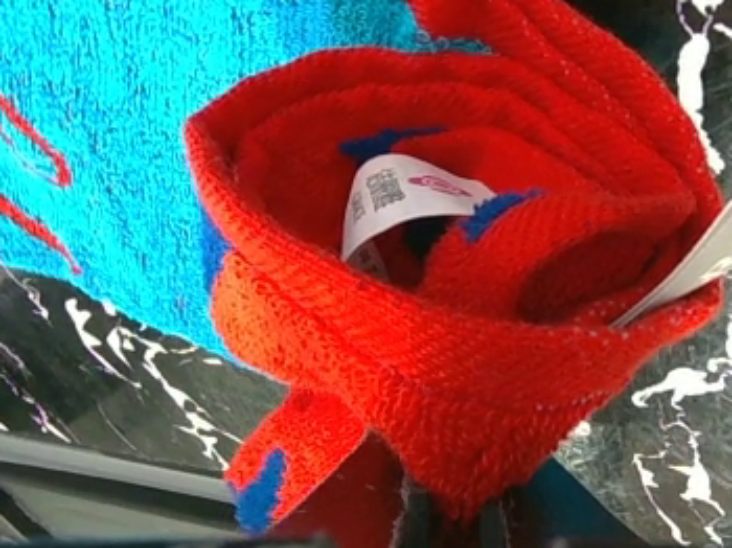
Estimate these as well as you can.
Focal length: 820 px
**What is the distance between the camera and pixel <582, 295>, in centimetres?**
Depth: 10.6 centimetres.

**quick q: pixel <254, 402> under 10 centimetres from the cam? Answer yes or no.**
no

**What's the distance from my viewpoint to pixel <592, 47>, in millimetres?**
Roughly 121 millimetres from the viewpoint.

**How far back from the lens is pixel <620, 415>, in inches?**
Roughly 7.6 inches.

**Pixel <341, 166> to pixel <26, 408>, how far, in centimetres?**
~24.8 centimetres

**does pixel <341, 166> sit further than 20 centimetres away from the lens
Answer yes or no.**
no

